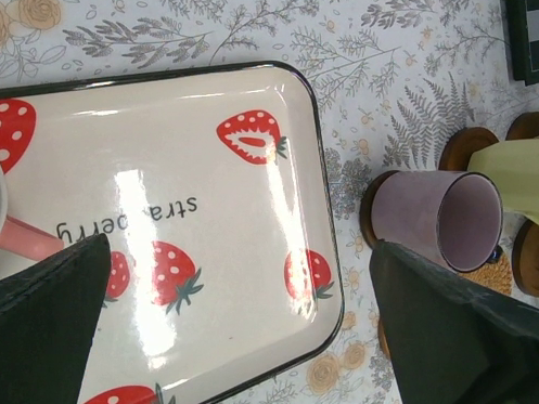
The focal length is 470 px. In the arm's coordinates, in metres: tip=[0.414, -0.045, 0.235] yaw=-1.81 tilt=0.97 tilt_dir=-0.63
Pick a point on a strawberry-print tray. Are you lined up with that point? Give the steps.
Strawberry-print tray: pixel (166, 161)
Going straight down, the gripper lands at: (98, 218)
Error right in the picture ≈ 0.050 m
Error up in the picture ≈ 0.042 m
Picture right, in the arm's axes = (cos(yaw), sin(yaw)) = (cos(-1.81), sin(-1.81)) = (-0.237, -0.972)
Picture up, in the arm's axes = (-sin(yaw), cos(yaw)) = (0.972, -0.237)
Move = error right * picture right + error up * picture up = 0.050 * (-0.237, -0.972) + 0.042 * (0.972, -0.237) = (0.029, -0.059) m
New position = tip + move = (0.414, -0.045) + (0.029, -0.059) = (0.443, -0.104) m
Distance to move = sqrt(0.029^2 + (-0.059)^2) = 0.066 m
Lined up (within 0.02 m)? 0.066 >= 0.02, so no
